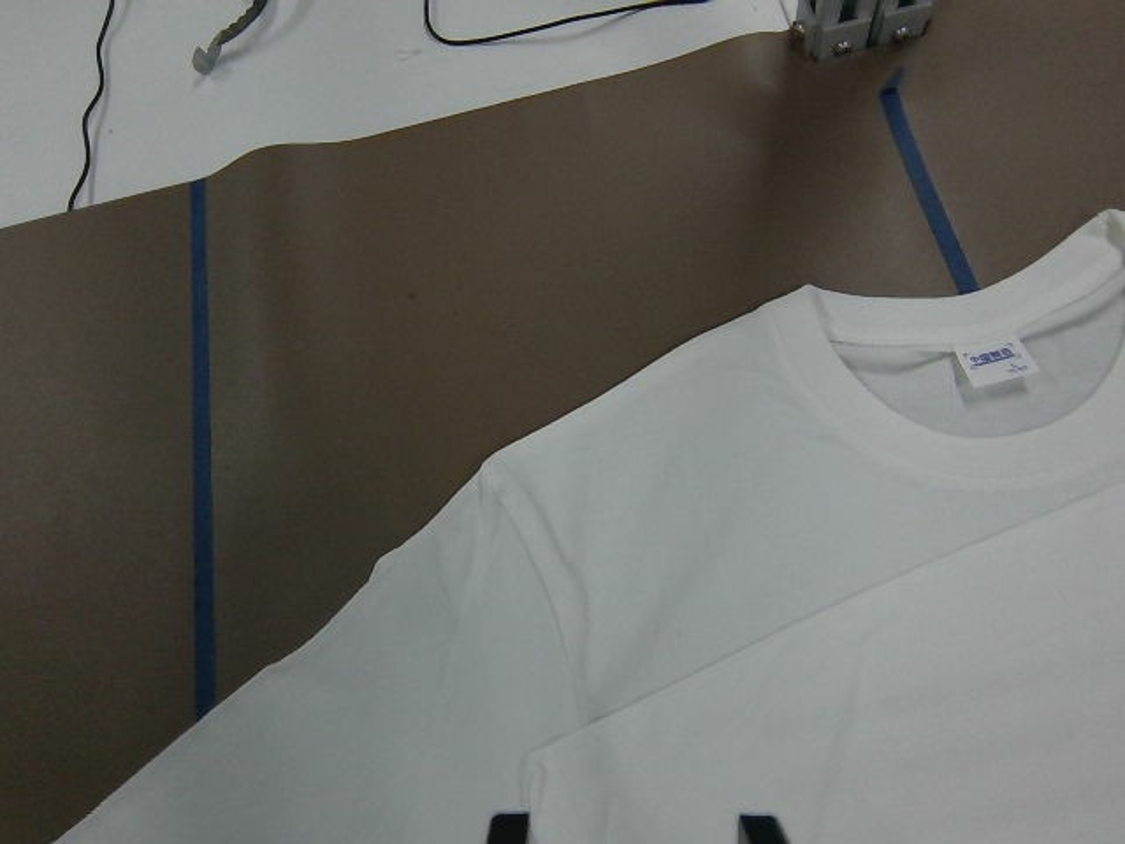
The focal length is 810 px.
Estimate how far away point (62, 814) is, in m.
0.367
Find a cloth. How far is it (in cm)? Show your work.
Position in the image: (805, 456)
Endpoints: (539, 431), (678, 680)
Size in pixels = sqrt((678 - 539)**2 + (680 - 431)**2) = 285 px
Real size ~ 13.3 cm
Distance from the camera = focal length * real size / size in pixels = 810 * 13.3 / 285 = 37.8 cm
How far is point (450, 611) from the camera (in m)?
0.376
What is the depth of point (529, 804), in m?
0.341
